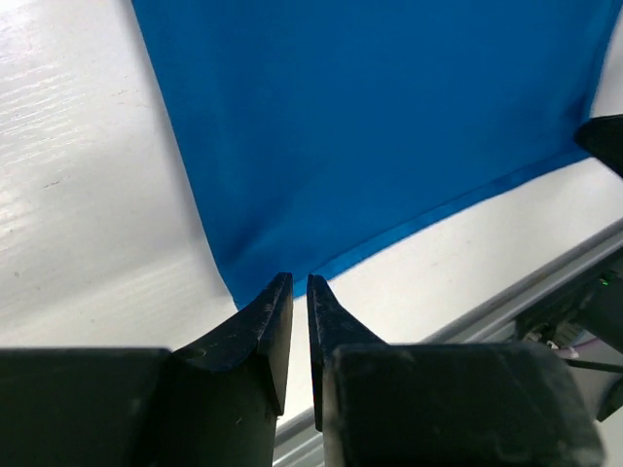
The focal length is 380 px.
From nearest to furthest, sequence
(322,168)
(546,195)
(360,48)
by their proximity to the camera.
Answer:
(360,48) → (322,168) → (546,195)

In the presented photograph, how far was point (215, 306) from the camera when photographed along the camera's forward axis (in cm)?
19.0

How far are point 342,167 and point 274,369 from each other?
121mm

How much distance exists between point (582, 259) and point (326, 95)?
1.115ft

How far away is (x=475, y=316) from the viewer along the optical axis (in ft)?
1.060

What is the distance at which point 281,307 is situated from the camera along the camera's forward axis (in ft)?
0.348

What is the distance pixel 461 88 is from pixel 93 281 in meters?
0.192

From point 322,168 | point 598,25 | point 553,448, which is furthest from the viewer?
point 598,25

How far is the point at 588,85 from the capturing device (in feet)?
0.768

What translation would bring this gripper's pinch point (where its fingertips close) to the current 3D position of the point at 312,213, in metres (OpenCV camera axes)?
(0.005, -0.029, 0.037)

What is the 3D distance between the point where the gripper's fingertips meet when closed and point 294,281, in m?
0.053

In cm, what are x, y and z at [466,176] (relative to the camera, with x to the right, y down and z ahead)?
(9.1, -3.7, 22.5)

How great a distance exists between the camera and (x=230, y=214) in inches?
6.52

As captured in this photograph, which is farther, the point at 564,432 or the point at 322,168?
the point at 322,168

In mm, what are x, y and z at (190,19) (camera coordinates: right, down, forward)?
(-41, -72, 123)

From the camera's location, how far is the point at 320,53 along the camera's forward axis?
0.149 m

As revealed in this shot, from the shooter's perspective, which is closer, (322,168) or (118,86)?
(118,86)

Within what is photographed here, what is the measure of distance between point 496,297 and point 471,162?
0.153 meters

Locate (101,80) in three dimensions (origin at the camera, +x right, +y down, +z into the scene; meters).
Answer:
(-0.069, -0.052, 0.122)

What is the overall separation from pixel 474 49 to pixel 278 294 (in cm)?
15.4

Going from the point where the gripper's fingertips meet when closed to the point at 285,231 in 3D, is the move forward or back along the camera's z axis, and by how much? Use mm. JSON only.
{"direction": "forward", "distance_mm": 34}

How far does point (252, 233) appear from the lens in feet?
0.577

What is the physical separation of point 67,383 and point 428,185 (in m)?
0.206

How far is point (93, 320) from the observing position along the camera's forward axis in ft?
0.534

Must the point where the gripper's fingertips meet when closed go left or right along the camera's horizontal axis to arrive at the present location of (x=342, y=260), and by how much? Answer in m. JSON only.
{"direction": "right", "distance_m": 0.021}

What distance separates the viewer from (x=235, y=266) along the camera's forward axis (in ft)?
0.592
